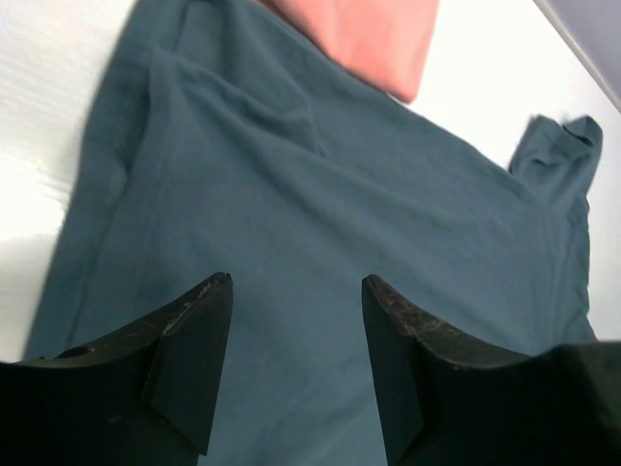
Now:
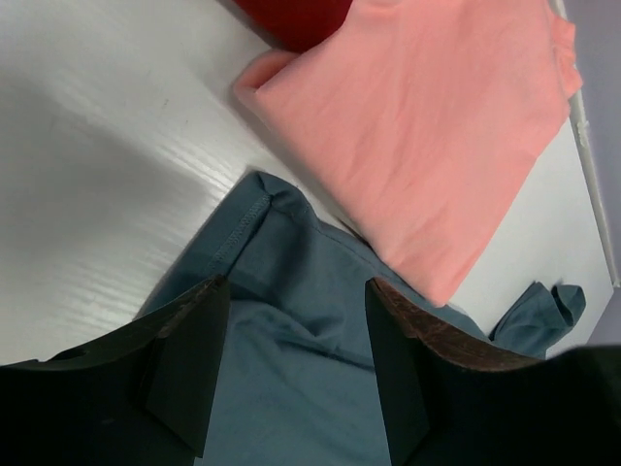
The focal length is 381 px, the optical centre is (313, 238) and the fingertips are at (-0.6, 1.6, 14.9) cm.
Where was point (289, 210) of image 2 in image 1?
out of view
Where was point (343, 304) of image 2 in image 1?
[298, 86]
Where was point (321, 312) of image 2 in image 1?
[278, 94]
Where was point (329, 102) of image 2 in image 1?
out of view
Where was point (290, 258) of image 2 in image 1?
[226, 41]
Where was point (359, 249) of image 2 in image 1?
[293, 31]
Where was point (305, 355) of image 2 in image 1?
[277, 138]
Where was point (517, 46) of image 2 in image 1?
out of view
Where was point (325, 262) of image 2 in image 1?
[260, 35]
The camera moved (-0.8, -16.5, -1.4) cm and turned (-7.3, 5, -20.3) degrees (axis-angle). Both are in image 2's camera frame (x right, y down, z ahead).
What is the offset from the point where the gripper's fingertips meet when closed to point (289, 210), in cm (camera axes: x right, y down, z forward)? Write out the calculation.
In image 1: out of view, so can't triangulate
Estimated depth ≈ 20.1 cm
Right of the camera = (x - centre x) · depth / focal length = (289 - 313) · 20.1 / 381 = -1.3 cm
Down from the camera = (y - centre y) · depth / focal length = (210 - 238) · 20.1 / 381 = -1.5 cm
From the fingertips = (right, down, depth) - fingertips = (-1.3, -1.5, 20.1) - (-0.6, 1.6, 14.9) = (-0.7, -3.1, 5.2) cm
If I closed now, would that point be between the fingertips? no
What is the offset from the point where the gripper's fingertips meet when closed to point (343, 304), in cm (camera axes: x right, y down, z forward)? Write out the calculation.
In image 1: (298, 86)
Lens distortion: small
Without the rotation = (298, 86) rotated by (7.3, -5, 20.3) degrees = (329, 26)
Shift in y = 26 - 304 = -278 px
Pixels from centre = 26 - 238 = -212 px
Depth = (focal length · move down - pixels from centre · move ahead) / shift = (381 · (-16.5) - (-212) · (-1.4)) / (-278) = (-6286.5 - 296.8) / (-278) = -6583.3 / (-278) = 23.7 cm
Right of the camera = (x - centre x) · depth / focal length = (343 - 313) · 23.7 / 381 = 1.9 cm
Down from the camera = (y - centre y) · depth / focal length = (304 - 238) · 23.7 / 381 = 4.1 cm
From the fingertips = (right, down, depth) - fingertips = (1.9, 4.1, 23.7) - (-0.6, 1.6, 14.9) = (2.5, 2.5, 8.8) cm
If I closed now, would that point be between the fingertips? no
